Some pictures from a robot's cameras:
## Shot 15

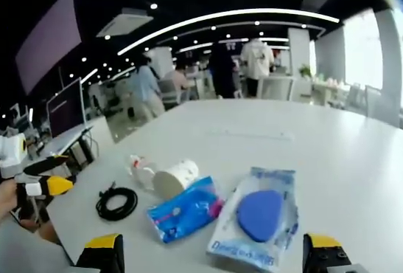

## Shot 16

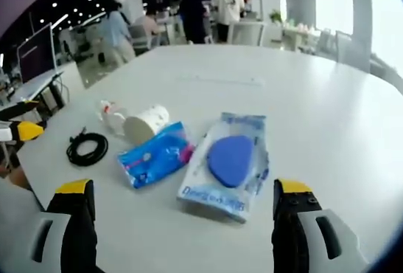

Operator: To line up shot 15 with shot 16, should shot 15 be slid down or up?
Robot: Up.
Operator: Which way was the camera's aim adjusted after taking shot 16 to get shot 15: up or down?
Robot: Up.
